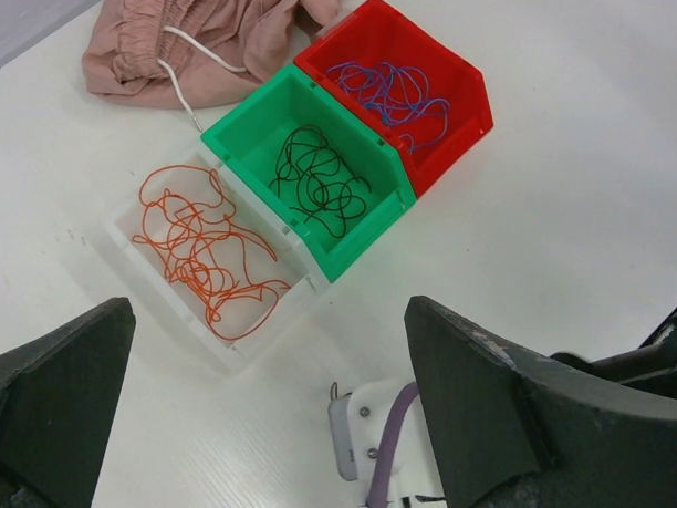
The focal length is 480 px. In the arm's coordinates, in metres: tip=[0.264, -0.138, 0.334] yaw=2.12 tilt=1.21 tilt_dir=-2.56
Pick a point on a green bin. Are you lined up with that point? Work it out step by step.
Green bin: pixel (373, 226)
Spot straight below the gripper: (292, 372)
Gap right in the picture ≈ 0.080 m
Gap up in the picture ≈ 0.132 m
Picture right, in the arm's axes = (cos(yaw), sin(yaw)) = (cos(2.12), sin(2.12)) = (-0.522, 0.853)
Picture up, in the arm's axes = (-sin(yaw), cos(yaw)) = (-0.853, -0.522)
Move = gap right * picture right + gap up * picture up = 0.080 * (-0.522, 0.853) + 0.132 * (-0.853, -0.522) = (-0.154, -0.001) m
New position = tip + move = (0.264, -0.138) + (-0.154, -0.001) = (0.110, -0.139) m
Distance to move = sqrt((-0.154)^2 + (-0.001)^2) = 0.154 m
Lined up (within 0.02 m)? 0.154 >= 0.02, so no
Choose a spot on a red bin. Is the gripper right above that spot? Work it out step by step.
Red bin: pixel (450, 76)
Spot straight below the gripper: (292, 372)
Gap right in the picture ≈ 0.165 m
Gap up in the picture ≈ 0.280 m
Picture right, in the arm's axes = (cos(yaw), sin(yaw)) = (cos(2.12), sin(2.12)) = (-0.522, 0.853)
Picture up, in the arm's axes = (-sin(yaw), cos(yaw)) = (-0.853, -0.522)
Move = gap right * picture right + gap up * picture up = 0.165 * (-0.522, 0.853) + 0.280 * (-0.853, -0.522) = (-0.325, -0.005) m
New position = tip + move = (0.264, -0.138) + (-0.325, -0.005) = (-0.061, -0.143) m
Distance to move = sqrt((-0.325)^2 + (-0.005)^2) = 0.325 m
Lined up (within 0.02 m)? 0.325 >= 0.02, so no
